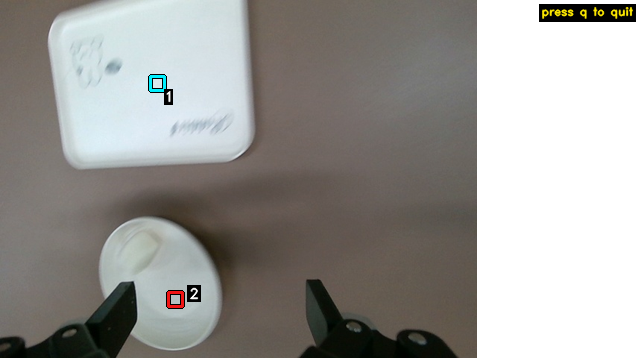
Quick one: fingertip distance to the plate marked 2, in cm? 27.8 cm.
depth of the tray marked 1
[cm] 37.4 cm.
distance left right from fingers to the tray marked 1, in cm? Left: 9.5 cm.
